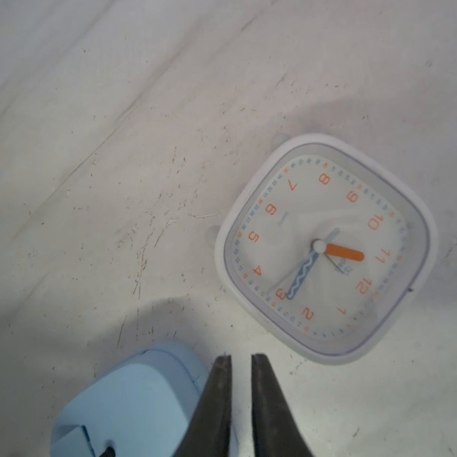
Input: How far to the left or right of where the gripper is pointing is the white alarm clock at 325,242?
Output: Right 4.3 cm
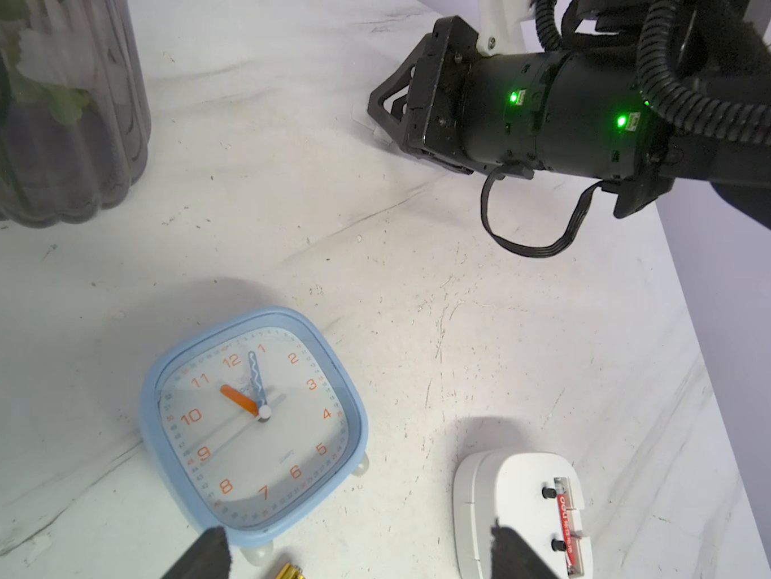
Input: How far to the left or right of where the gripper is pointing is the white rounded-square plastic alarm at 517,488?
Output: Right 9.7 cm
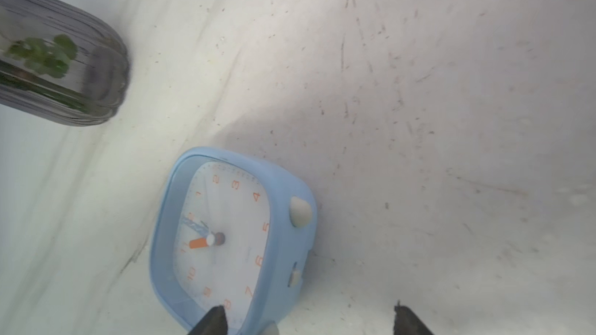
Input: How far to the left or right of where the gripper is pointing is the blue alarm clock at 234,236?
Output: Left 4.2 cm
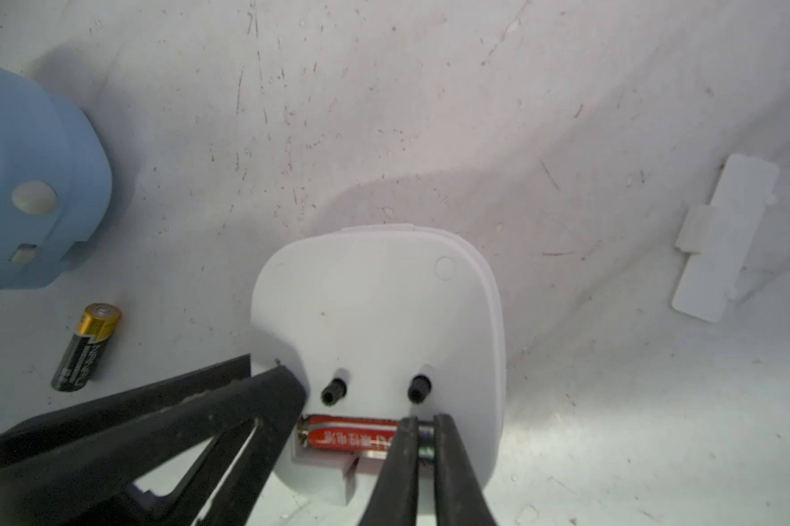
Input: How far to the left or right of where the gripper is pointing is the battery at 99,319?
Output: Left 17.5 cm
